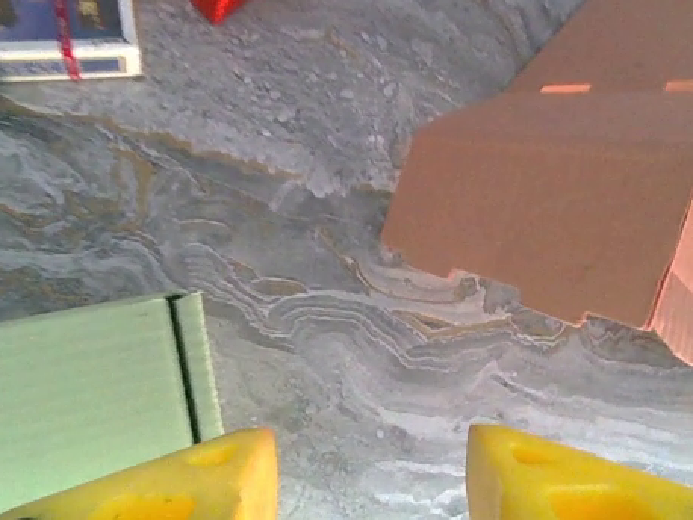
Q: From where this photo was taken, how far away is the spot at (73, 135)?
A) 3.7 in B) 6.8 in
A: B) 6.8 in
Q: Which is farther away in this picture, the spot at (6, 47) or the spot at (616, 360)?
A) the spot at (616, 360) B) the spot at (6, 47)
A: A) the spot at (616, 360)
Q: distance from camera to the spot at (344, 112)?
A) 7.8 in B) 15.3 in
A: A) 7.8 in
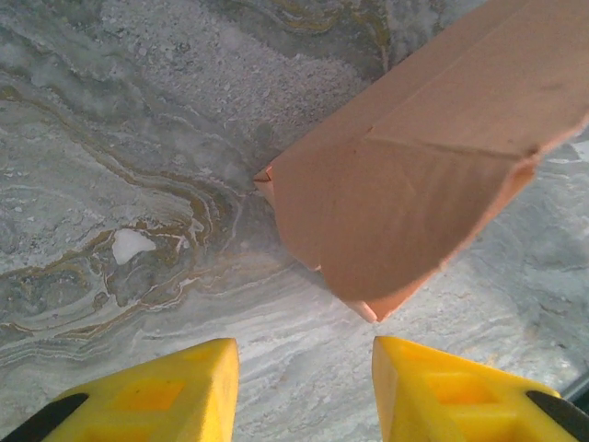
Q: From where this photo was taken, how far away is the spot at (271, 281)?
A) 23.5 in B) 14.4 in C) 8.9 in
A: C) 8.9 in
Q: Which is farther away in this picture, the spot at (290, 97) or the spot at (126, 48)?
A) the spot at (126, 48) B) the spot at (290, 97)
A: B) the spot at (290, 97)
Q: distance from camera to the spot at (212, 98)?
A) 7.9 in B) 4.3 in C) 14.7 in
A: A) 7.9 in
